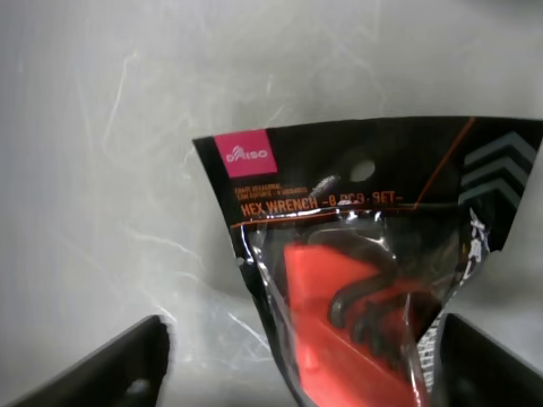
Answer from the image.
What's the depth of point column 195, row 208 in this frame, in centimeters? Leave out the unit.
12
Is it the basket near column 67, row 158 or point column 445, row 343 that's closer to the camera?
point column 445, row 343
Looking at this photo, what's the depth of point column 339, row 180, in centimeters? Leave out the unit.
9
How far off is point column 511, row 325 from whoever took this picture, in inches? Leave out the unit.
4
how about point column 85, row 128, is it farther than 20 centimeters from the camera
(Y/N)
N
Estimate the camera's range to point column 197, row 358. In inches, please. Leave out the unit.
5
